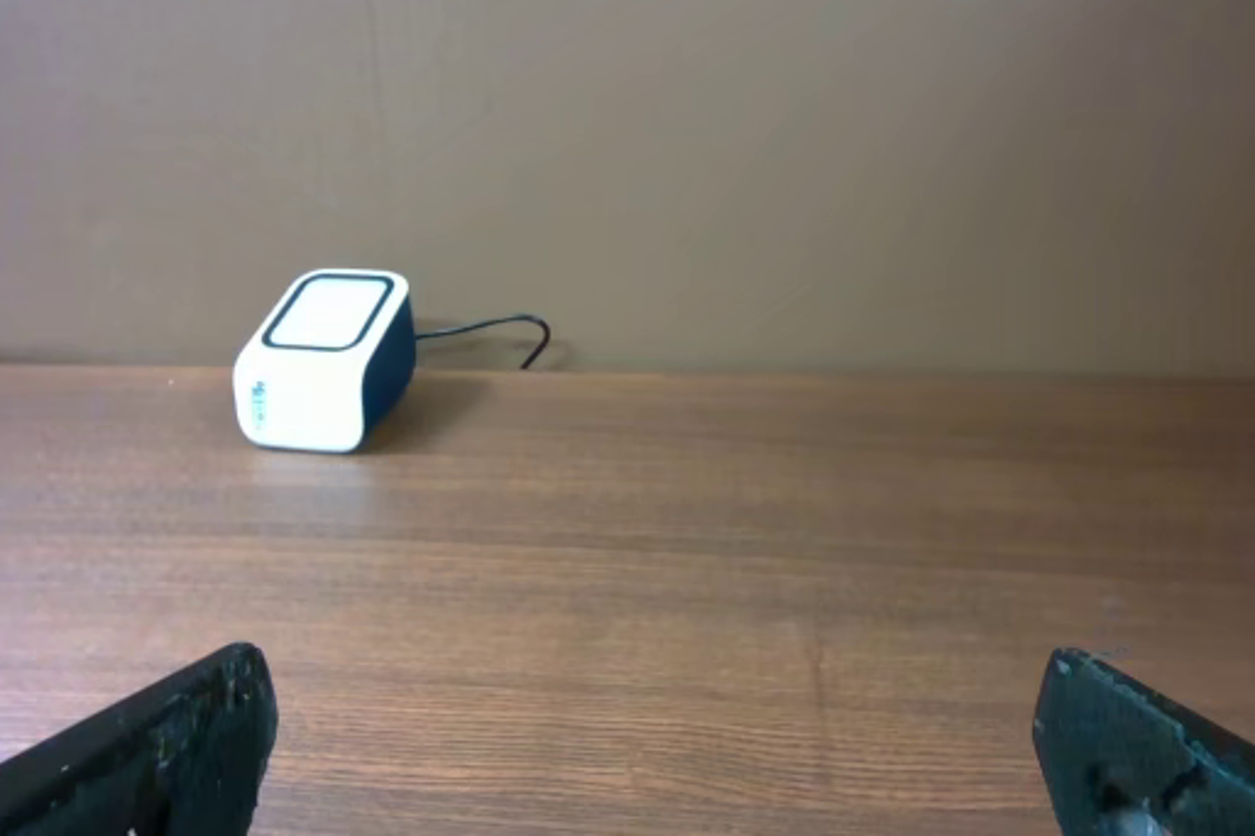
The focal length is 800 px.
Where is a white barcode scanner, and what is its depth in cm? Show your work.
Location: (324, 367)
Endpoints: (238, 360), (414, 360)
Apparent size = 414 - 238 = 176 px
True size ≈ 11.2 cm
Distance = focal length · true size / apparent size = 800 · 11.2 / 176 = 50.9 cm
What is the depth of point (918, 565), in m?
0.413
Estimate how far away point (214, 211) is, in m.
0.611
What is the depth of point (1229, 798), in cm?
6.4
